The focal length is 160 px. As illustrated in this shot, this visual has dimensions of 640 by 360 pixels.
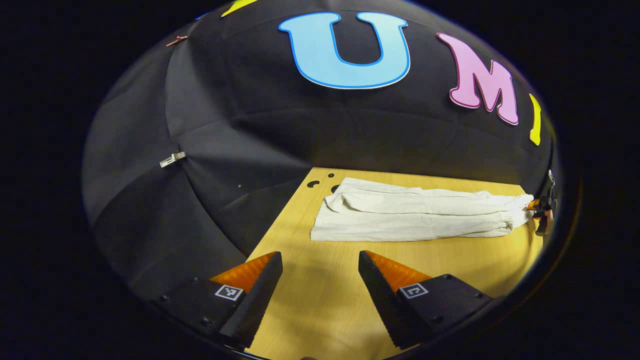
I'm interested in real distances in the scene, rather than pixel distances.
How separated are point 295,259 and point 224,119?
1.812 ft

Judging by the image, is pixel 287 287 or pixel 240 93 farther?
pixel 240 93

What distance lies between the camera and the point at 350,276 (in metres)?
0.269

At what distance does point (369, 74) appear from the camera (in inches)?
11.11

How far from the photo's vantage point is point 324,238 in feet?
1.182

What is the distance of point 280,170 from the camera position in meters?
0.619

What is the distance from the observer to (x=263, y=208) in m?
0.655

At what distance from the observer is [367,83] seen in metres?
0.300

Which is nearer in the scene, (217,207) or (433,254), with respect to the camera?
(433,254)

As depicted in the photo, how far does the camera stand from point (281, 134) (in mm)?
505

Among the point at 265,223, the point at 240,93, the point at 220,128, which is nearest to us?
the point at 240,93

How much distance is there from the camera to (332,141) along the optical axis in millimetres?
497

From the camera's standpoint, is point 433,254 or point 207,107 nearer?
point 433,254

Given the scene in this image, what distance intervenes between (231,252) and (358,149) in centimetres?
72.5

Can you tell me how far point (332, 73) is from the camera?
0.303m

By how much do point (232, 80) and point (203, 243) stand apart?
72.1 cm

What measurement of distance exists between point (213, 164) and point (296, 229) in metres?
0.417

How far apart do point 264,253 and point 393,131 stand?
504 mm

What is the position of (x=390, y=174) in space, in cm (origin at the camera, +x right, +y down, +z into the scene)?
(26.2, -3.4, 55.4)

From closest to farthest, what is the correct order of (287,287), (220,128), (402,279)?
(402,279) → (287,287) → (220,128)

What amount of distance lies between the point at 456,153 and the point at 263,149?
0.690 meters

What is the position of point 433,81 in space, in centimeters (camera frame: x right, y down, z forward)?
(28.2, -28.8, 24.2)

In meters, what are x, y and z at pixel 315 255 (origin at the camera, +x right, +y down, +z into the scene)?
(-0.011, 0.184, 0.324)
